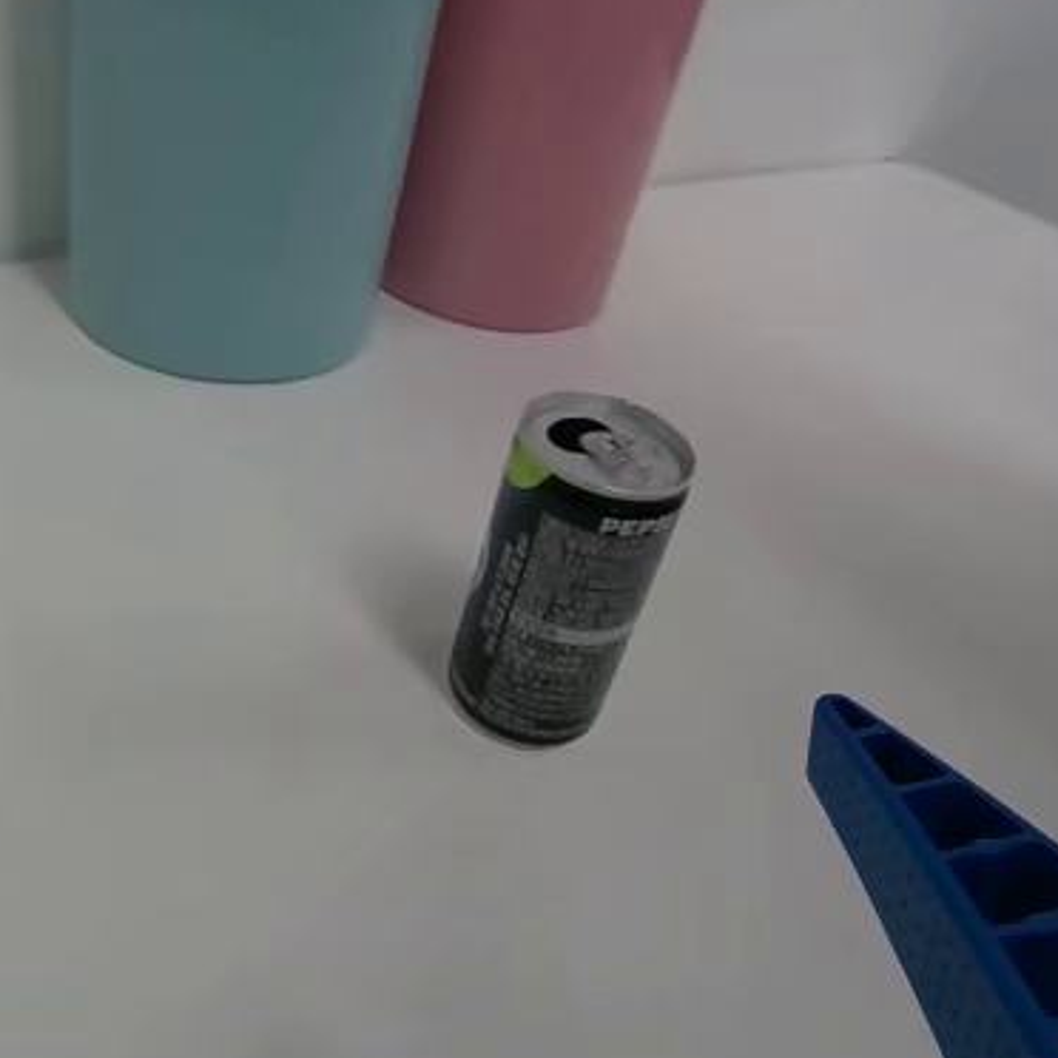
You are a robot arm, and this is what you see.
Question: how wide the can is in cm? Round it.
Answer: 5cm

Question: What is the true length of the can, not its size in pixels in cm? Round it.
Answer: 11cm

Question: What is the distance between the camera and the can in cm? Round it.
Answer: 32cm

